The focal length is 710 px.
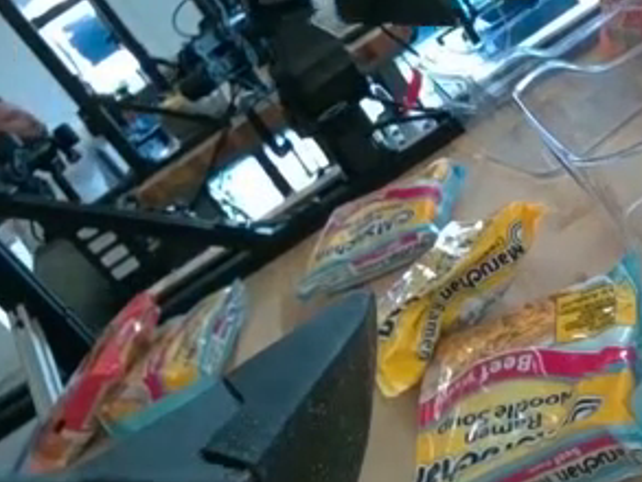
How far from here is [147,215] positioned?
79.6 centimetres

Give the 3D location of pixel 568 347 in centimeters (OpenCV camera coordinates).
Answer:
(10.9, 4.7, 30.2)

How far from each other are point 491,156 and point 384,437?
0.27 metres

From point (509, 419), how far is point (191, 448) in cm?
25.3

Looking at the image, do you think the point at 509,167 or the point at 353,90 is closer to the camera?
the point at 509,167

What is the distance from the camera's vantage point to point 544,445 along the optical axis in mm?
267

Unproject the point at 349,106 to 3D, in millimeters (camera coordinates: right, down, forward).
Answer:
(29, -127, 676)

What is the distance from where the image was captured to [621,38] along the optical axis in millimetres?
581

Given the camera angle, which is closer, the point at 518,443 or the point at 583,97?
the point at 518,443

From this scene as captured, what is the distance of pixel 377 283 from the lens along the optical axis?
0.51 meters

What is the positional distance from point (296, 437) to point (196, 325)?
551 millimetres

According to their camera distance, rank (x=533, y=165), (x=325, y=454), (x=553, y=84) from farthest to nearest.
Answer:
1. (x=553, y=84)
2. (x=533, y=165)
3. (x=325, y=454)

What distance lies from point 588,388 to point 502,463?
0.148ft

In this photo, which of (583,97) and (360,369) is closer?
(360,369)

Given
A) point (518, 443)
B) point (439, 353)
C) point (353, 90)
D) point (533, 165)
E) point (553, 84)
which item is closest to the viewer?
point (518, 443)

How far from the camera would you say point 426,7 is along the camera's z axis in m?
0.27

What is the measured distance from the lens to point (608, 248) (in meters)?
0.37

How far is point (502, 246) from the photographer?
1.227 feet

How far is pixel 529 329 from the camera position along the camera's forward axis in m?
0.33

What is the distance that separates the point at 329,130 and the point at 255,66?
0.307 ft

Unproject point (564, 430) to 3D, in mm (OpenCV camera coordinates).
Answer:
(94, 74, 267)

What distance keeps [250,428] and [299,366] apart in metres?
0.01

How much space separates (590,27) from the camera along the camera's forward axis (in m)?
0.62
